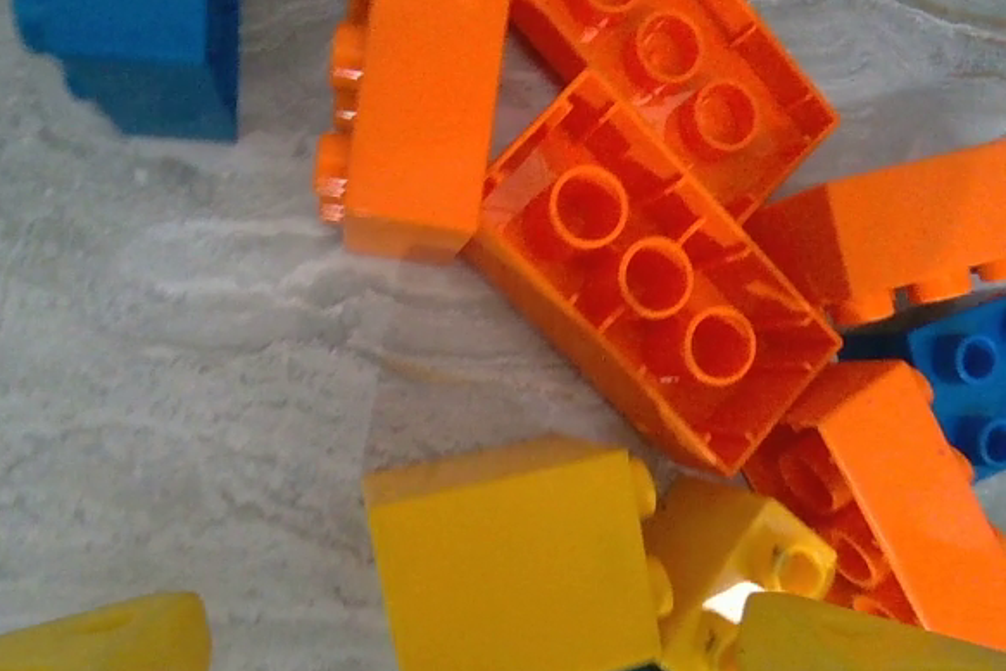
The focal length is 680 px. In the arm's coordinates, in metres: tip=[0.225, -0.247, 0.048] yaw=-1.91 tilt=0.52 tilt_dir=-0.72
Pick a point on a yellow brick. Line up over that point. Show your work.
Yellow brick: pixel (506, 575)
Going straight down, the gripper lands at: (469, 627)
Gap right in the image ≈ 0.006 m
Gap up in the image ≈ 0.007 m
Image right, in the arm's axes = (cos(yaw), sin(yaw)) = (cos(-1.91), sin(-1.91)) = (-0.333, -0.943)
Image up, in the arm's axes = (-sin(yaw), cos(yaw)) = (0.943, -0.333)
Move = gap right × image right + gap up × image up = 0.006 × (-0.333, -0.943) + 0.007 × (0.943, -0.333) = (0.005, -0.008) m
Goal = tip + move = (0.225, -0.247) + (0.005, -0.008) = (0.230, -0.255) m
Length of the move = √(0.005² + (-0.008)²) = 0.009 m
Already lined up (within 0.02 m)? 0.009 < 0.02, so yes
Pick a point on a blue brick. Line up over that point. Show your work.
Blue brick: pixel (135, 40)
Going straight down, the gripper lands at: (469, 627)
Gap right in the image ≈ -0.043 m
Gap up in the image ≈ 0.078 m
Image right, in the arm's axes = (cos(yaw), sin(yaw)) = (cos(-1.91), sin(-1.91)) = (-0.333, -0.943)
Image up, in the arm's axes = (-sin(yaw), cos(yaw)) = (0.943, -0.333)
Move = gap right × image right + gap up × image up = -0.043 × (-0.333, -0.943) + 0.078 × (0.943, -0.333) = (0.088, 0.015) m
Goal = tip + move = (0.225, -0.247) + (0.088, 0.015) = (0.313, -0.232) m
Length of the move = √(0.088² + 0.015²) = 0.089 m
Already lined up (within 0.02 m)? 0.089 ≥ 0.02, so no
